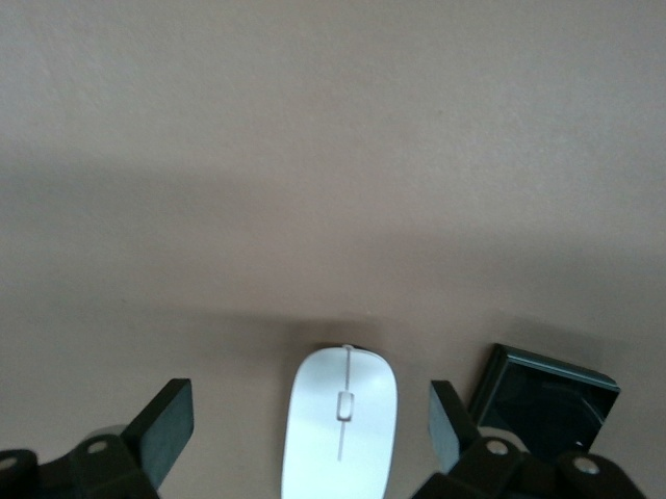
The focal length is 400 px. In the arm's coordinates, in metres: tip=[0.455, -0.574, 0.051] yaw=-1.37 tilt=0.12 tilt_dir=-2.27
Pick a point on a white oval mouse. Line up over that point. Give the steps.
White oval mouse: pixel (343, 405)
Where the gripper would land: (310, 367)
Gap right in the image ≈ 0.015 m
Gap up in the image ≈ -0.017 m
Image right, in the arm's axes = (cos(yaw), sin(yaw)) = (cos(-1.37), sin(-1.37)) = (0.199, -0.980)
Image up, in the arm's axes = (-sin(yaw), cos(yaw)) = (0.980, 0.199)
Move = gap right · image right + gap up · image up = 0.015 · (0.199, -0.980) + (-0.017) · (0.980, 0.199) = (-0.014, -0.018) m
New position = tip + move = (0.455, -0.574) + (-0.014, -0.018) = (0.441, -0.592) m
Distance to move = √((-0.014)² + (-0.018)²) = 0.023 m
Already lined up (within 0.02 m)? 0.023 ≥ 0.02, so no
